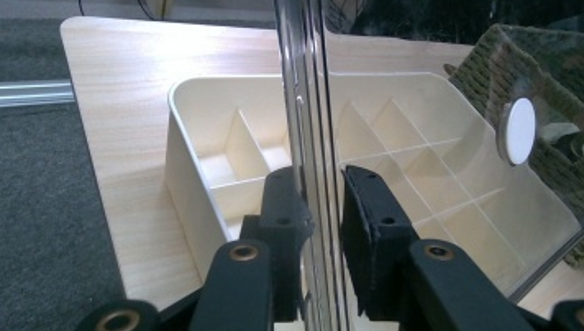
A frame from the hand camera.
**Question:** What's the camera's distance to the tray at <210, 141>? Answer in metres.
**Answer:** 0.276 meters

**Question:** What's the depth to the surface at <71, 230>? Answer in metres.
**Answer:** 0.819 meters

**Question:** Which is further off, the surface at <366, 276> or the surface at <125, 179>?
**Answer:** the surface at <125, 179>

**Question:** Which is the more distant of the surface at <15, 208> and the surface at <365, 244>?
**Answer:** the surface at <15, 208>

